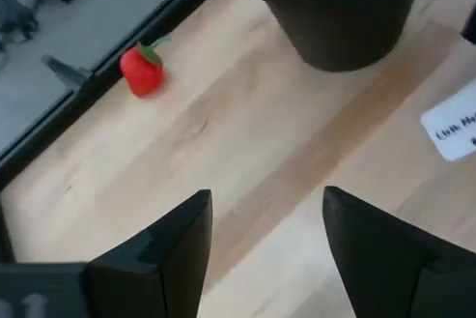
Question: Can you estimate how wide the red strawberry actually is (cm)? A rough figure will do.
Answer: about 4 centimetres

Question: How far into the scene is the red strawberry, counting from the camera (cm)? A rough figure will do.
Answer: about 28 centimetres

